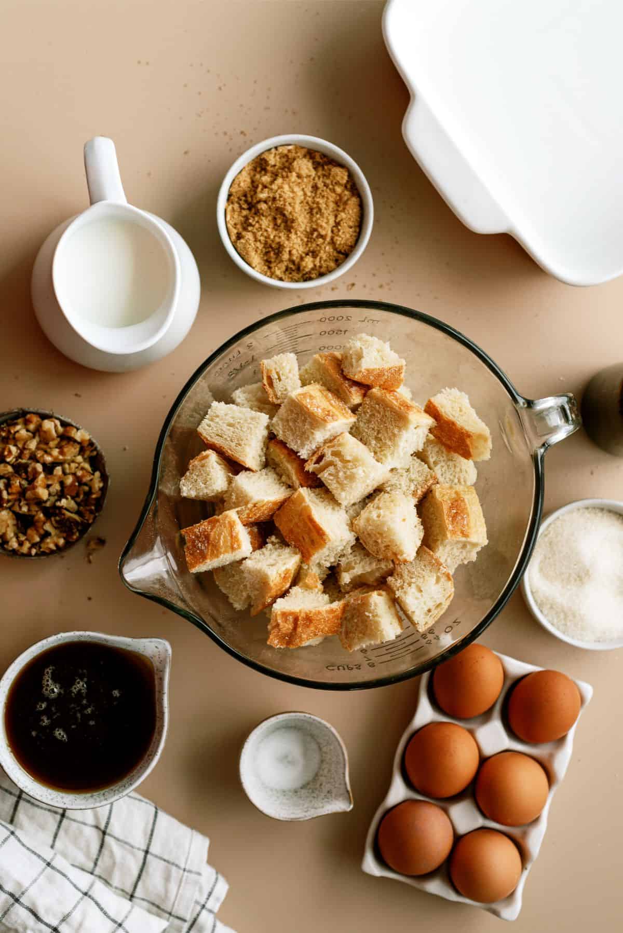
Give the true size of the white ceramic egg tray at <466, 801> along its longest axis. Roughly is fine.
6 inches.
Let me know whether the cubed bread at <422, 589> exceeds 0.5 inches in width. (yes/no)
Yes.
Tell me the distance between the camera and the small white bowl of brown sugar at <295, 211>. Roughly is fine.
26 inches.
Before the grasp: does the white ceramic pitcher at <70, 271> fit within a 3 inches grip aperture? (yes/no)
No.
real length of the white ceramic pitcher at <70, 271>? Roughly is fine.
5 inches.
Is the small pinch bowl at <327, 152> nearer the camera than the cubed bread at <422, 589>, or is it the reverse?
The cubed bread.
